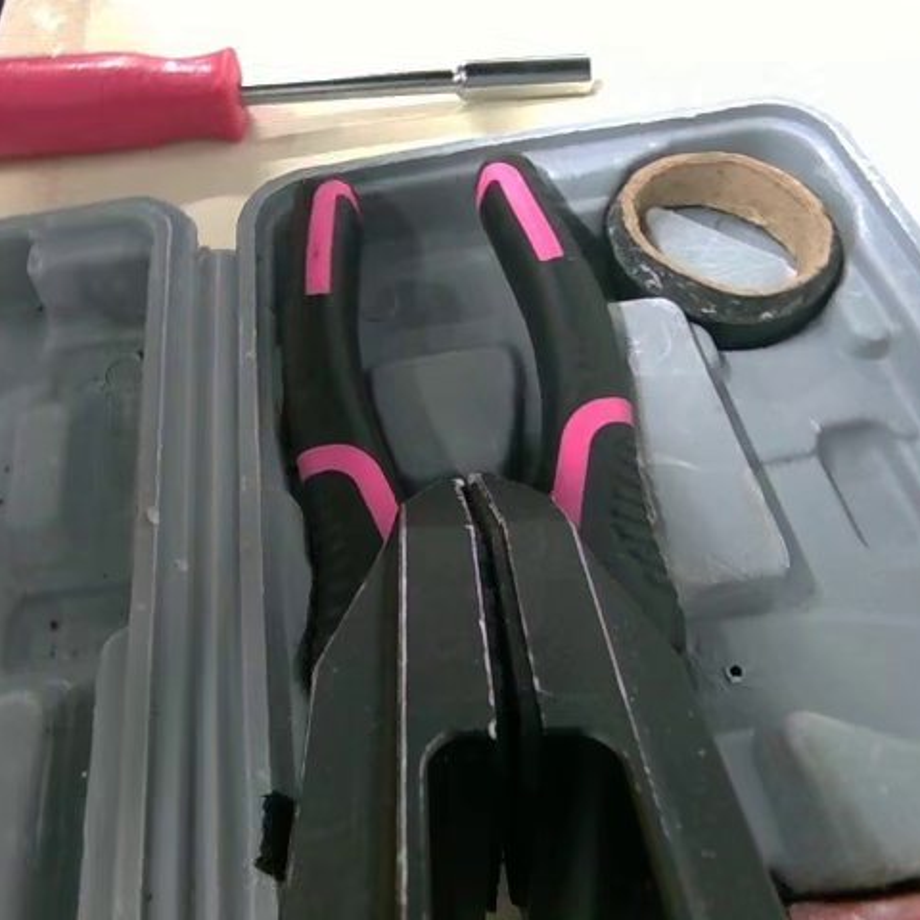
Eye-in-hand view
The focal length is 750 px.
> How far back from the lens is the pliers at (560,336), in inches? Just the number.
4.7
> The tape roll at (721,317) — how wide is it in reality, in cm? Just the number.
4.2
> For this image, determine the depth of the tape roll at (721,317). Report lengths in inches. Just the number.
5.0
